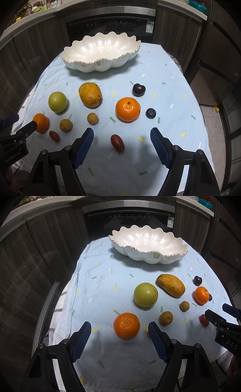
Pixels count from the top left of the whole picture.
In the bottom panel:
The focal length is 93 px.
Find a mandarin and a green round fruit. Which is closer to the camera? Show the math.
Mandarin: pixel (126, 325), depth ≈ 13.7 cm
Green round fruit: pixel (145, 295), depth ≈ 15.8 cm
Depths: 13.7 < 15.8
Closer to the camera: mandarin
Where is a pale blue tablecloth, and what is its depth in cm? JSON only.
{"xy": [105, 289], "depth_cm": 22.1}
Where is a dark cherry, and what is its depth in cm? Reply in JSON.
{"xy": [197, 280], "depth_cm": 19.4}
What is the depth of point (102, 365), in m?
0.13
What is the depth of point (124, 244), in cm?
32.5
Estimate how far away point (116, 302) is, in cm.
19.9
